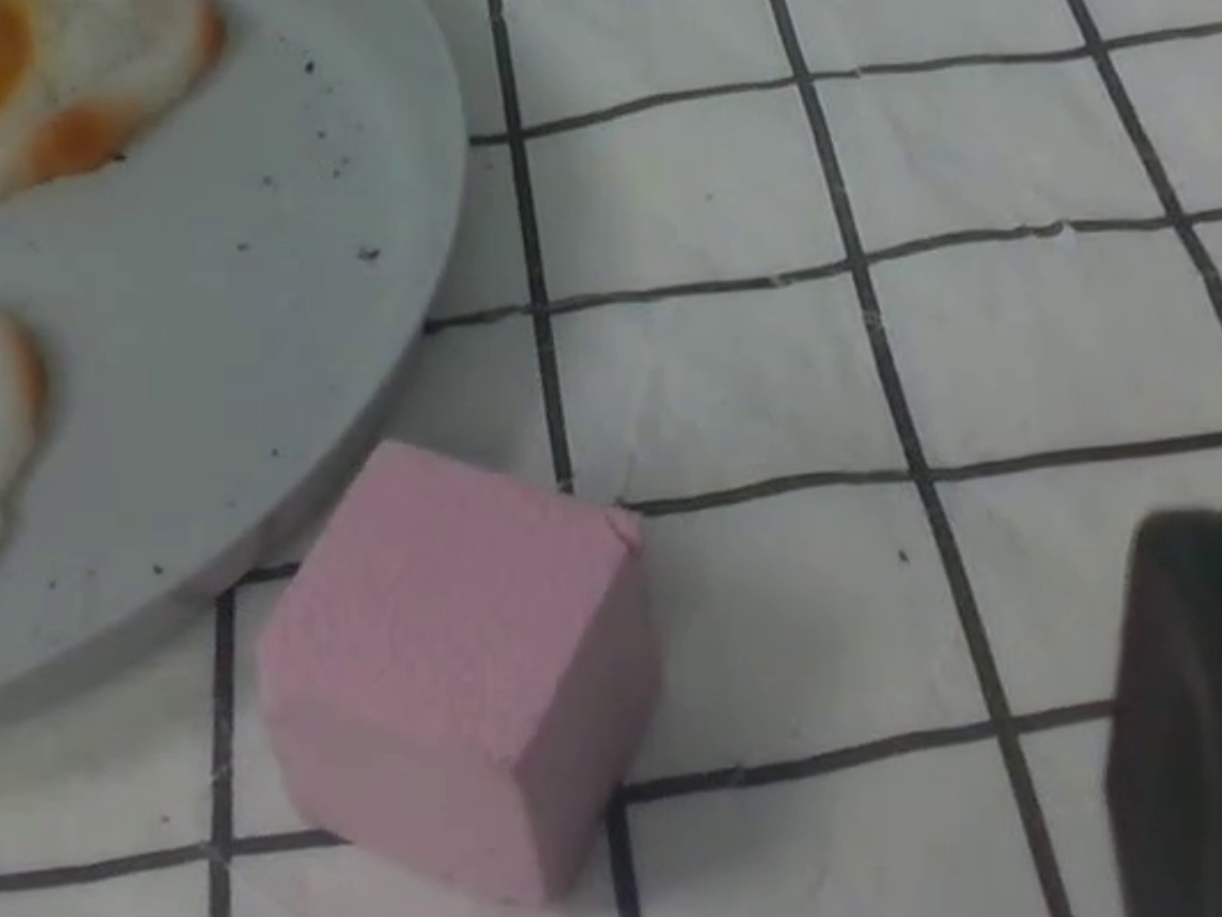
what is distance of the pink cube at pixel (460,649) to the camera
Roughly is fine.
Approximately 23 centimeters.

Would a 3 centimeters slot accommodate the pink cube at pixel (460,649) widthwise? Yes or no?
No.

